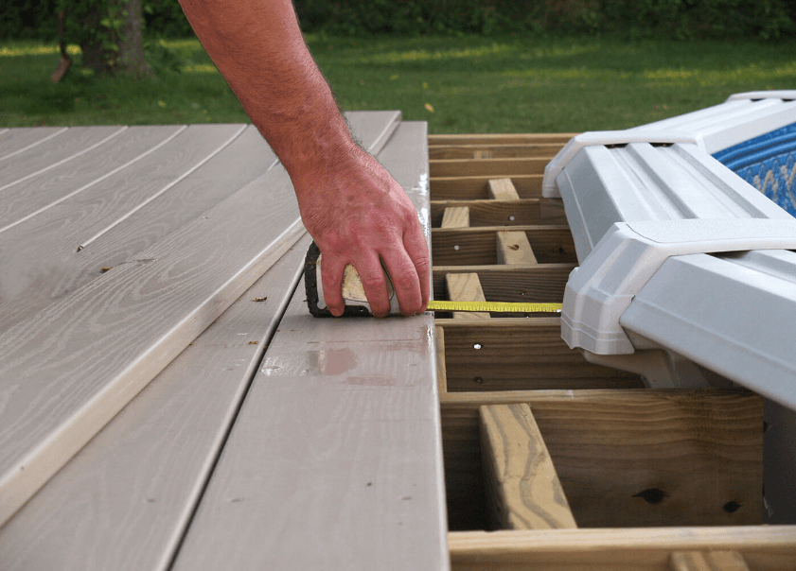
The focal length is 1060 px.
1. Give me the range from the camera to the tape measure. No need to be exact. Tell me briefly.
Around 93 cm.
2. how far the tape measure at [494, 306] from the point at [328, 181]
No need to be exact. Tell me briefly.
Approximately 20 cm.
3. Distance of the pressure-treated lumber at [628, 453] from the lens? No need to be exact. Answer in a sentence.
It's roughly 77 cm from the lens.
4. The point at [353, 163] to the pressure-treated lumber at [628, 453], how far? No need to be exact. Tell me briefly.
Approximately 30 cm.
